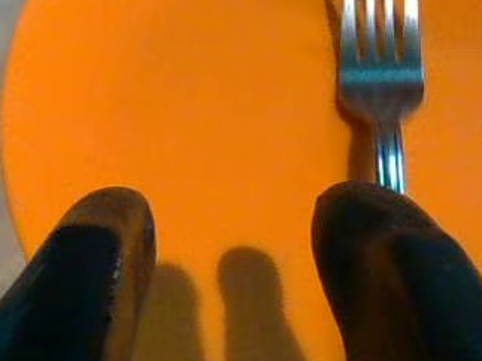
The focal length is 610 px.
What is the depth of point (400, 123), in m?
0.166
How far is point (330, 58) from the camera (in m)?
0.190
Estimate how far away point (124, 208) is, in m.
0.090
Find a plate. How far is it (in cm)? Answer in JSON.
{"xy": [170, 66], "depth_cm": 20.4}
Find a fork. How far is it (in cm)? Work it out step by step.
Pixel: (379, 70)
Opposite edges: (339, 67), (421, 67)
Apparent size = 421 - 339 = 82 px
True size ≈ 2.3 cm
Depth = focal length * true size / apparent size = 610 * 2.3 / 82 = 17.1 cm
